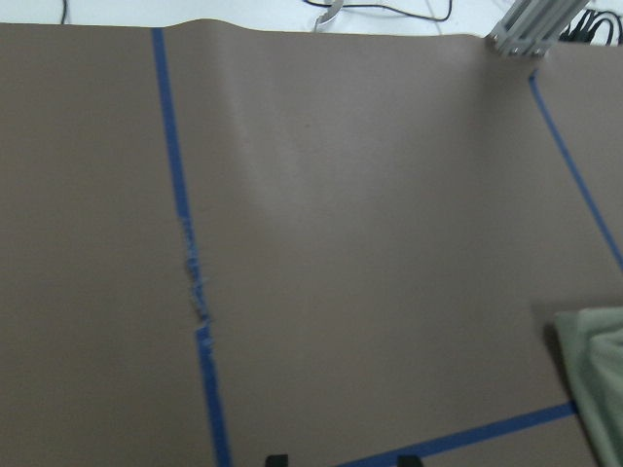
(1) How far away from the viewer does the spot at <347, 104> sit?
Solution: 435 mm
(2) I need to know: is the spot at <31, 43> over 200 mm from the camera? (Y/N)
Solution: Y
(3) At what distance from the camera does the spot at <491, 157> appear?
Solution: 451 mm
(4) Estimate the real-world distance between the spot at <575, 212> and the spot at <491, 157>.
Solution: 99 mm
(5) camera to the spot at <575, 212> longer than camera to the spot at <42, 159>? (Y/N)
Solution: Y
(6) In this picture, how far from the camera is the spot at <185, 69>?
Solution: 406 mm
